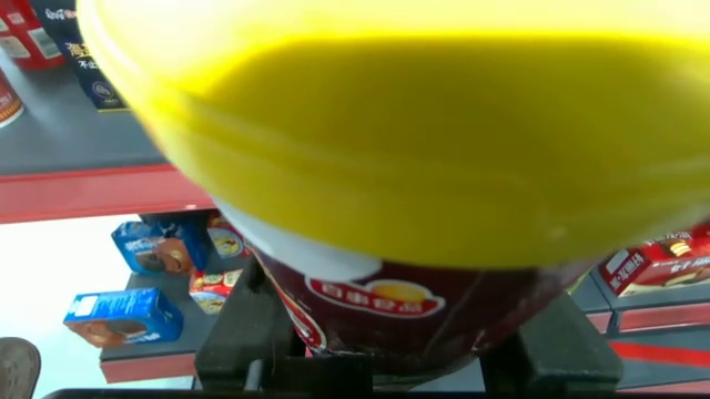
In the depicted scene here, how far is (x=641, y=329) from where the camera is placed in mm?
666

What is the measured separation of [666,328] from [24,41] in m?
1.03

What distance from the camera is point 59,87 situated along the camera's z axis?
36.1 centimetres

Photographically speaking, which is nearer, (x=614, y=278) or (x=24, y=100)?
(x=24, y=100)

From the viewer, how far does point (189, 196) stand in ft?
0.99

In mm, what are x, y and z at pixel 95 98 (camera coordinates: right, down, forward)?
(-229, -93, 322)

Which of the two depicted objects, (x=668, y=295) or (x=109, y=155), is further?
(x=668, y=295)

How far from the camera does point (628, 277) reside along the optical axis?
61.4cm

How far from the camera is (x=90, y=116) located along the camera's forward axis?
1.080 ft

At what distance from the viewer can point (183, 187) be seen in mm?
298

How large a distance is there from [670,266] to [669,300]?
8.7 centimetres

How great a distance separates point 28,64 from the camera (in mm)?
378

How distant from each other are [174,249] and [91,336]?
0.555ft

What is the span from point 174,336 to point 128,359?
0.247ft

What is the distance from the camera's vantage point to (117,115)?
330 millimetres

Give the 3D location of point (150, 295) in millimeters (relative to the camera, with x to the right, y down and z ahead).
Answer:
(-302, 136, 540)

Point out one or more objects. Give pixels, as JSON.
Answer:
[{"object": "yellow lid", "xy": [366, 144]}]

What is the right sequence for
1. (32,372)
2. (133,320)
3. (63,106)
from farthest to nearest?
(133,320), (63,106), (32,372)
